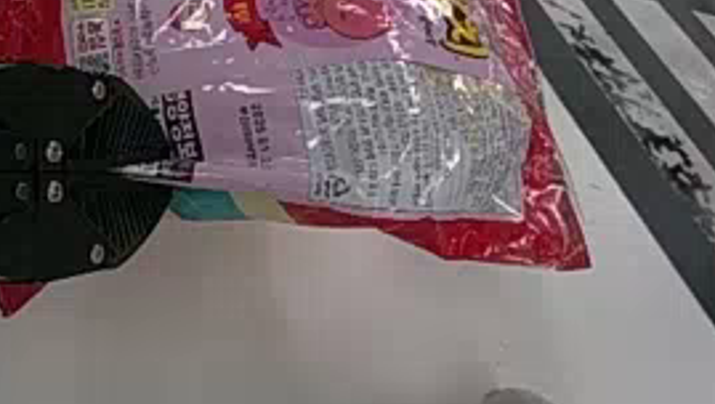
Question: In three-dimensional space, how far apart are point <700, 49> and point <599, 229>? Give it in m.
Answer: 3.458 metres

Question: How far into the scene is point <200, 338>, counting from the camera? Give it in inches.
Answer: 10.4 inches

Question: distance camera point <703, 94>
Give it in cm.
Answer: 288.0 centimetres

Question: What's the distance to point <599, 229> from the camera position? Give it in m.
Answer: 0.457 metres

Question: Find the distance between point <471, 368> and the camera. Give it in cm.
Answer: 32.5 centimetres

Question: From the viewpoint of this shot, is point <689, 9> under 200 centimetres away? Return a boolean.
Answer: false

